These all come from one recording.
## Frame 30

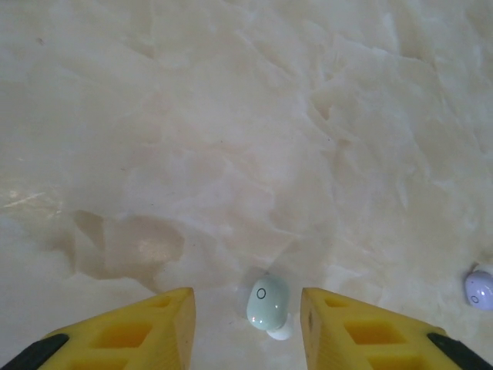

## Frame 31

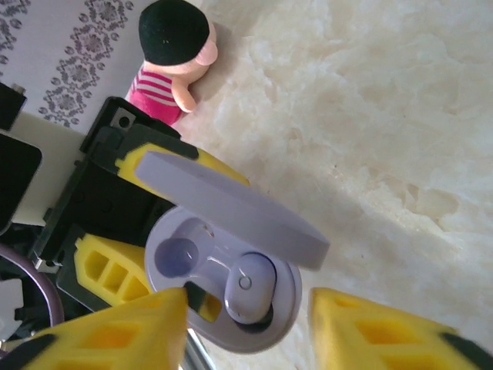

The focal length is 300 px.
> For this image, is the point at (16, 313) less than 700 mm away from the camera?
yes
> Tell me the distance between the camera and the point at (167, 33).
367 mm
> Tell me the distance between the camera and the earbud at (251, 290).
92 mm
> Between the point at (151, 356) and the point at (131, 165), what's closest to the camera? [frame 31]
the point at (151, 356)
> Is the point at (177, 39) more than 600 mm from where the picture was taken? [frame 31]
no
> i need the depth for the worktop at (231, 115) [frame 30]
132 mm
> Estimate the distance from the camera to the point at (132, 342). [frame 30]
73 mm
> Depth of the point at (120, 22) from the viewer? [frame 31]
537 mm
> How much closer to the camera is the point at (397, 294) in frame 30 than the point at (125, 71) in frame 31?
428 mm
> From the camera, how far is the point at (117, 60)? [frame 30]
115 mm
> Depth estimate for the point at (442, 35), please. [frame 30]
198 mm
